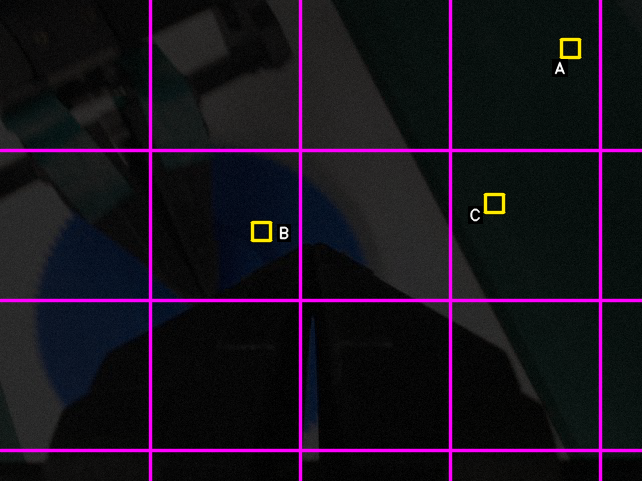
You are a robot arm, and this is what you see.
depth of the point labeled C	12.9 inches.
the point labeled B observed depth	12.3 inches.
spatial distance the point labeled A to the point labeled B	7.7 inches.
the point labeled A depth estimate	13.8 inches.
